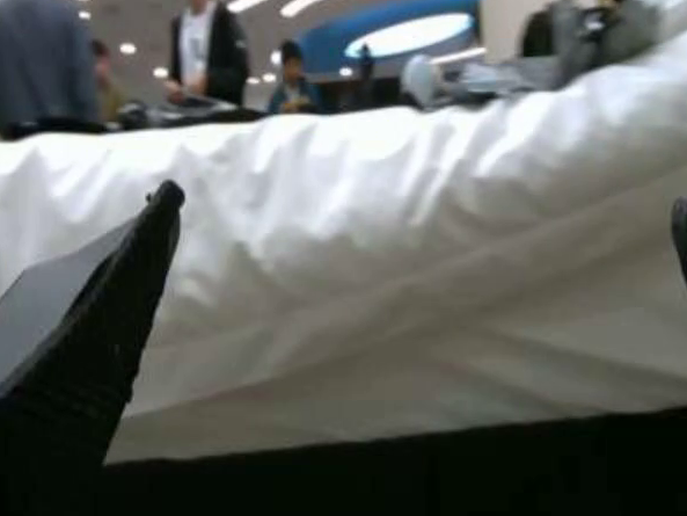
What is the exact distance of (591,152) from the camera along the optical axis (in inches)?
18.45

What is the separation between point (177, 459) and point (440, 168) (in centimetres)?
30.3

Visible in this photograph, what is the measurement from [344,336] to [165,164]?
191mm

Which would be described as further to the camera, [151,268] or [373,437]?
[373,437]

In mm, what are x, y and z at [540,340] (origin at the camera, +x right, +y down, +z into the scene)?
(184, 58, 516)

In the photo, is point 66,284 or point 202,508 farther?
point 202,508

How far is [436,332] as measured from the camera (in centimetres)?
50.5

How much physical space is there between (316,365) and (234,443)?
0.334 feet

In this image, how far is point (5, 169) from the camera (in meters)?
0.47

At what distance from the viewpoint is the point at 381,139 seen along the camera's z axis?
50.3 centimetres

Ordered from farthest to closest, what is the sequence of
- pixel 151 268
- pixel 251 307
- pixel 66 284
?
pixel 251 307, pixel 151 268, pixel 66 284

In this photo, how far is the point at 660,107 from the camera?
479 millimetres

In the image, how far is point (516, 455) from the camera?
54.6cm

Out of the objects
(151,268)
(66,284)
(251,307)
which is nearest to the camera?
(66,284)

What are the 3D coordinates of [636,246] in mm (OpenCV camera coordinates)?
(269, -8, 497)

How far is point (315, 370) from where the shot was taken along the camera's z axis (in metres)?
0.48

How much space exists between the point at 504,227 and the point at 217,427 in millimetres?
278

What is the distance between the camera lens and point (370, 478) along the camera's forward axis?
0.54 metres

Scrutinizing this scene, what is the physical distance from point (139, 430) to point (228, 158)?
0.19 metres

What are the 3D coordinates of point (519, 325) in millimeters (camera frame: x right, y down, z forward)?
(162, 46, 511)

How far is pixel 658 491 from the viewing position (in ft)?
1.81

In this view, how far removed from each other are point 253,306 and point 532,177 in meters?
0.24

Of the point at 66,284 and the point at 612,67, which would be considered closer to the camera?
the point at 66,284
